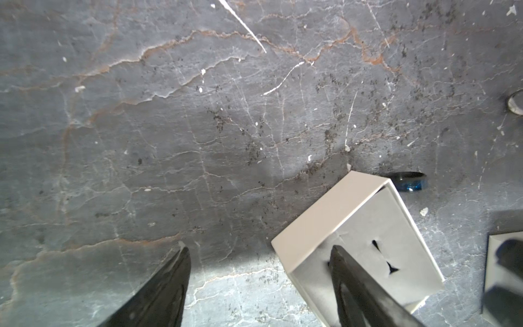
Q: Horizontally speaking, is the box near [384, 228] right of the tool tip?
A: yes
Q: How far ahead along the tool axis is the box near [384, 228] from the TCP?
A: 0.3 in in the pointing direction.
